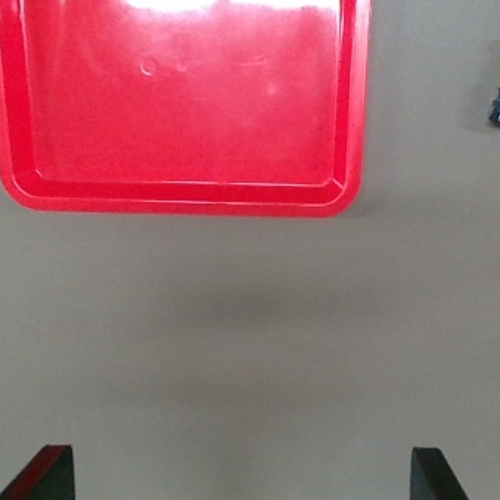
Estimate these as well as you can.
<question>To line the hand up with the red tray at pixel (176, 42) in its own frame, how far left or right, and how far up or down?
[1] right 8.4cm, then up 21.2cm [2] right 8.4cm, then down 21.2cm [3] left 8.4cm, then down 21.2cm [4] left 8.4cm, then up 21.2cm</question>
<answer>4</answer>
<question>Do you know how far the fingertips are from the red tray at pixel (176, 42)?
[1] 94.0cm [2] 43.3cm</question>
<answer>2</answer>
